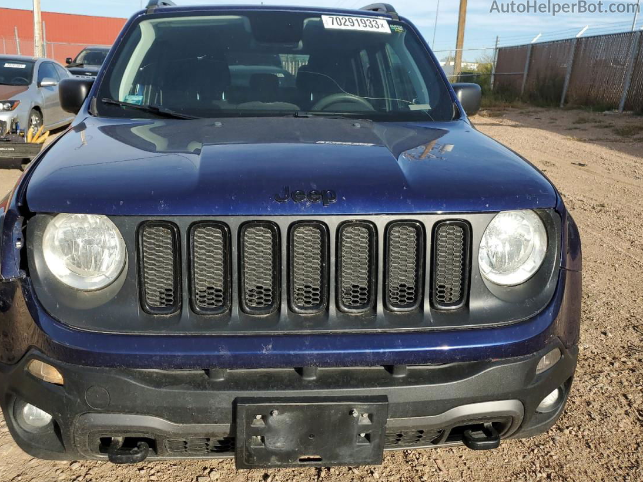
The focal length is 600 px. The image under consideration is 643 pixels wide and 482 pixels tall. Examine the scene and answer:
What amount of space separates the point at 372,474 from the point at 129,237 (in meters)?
1.40

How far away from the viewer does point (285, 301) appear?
1.82 m

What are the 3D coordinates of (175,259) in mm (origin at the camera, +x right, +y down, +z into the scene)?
(-438, 56, 1779)

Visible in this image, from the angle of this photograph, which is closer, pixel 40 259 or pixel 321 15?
pixel 40 259

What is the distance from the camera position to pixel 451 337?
5.95ft

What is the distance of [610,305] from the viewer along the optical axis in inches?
163

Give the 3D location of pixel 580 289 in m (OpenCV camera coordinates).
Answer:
(0.87, 0.16, 2.04)

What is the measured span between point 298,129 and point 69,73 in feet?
37.0

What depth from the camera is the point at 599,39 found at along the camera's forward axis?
65.7ft

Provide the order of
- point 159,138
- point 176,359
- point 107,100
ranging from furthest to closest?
point 107,100, point 159,138, point 176,359

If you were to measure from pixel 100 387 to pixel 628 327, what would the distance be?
3.30m

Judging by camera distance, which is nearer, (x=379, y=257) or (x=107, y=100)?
(x=379, y=257)

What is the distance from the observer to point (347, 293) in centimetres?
186

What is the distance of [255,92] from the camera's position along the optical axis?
2.91 m

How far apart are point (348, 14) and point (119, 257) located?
89.0 inches

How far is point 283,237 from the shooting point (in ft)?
5.81

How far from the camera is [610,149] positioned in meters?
11.7

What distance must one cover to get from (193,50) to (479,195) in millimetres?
1917

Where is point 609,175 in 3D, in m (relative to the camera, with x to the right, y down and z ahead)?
(4.24, -0.97, 8.94)

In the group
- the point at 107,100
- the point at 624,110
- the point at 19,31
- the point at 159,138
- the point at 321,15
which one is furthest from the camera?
the point at 19,31

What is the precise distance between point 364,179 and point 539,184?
0.60m

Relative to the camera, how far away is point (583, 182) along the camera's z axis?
8.34 metres

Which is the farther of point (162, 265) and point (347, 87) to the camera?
point (347, 87)
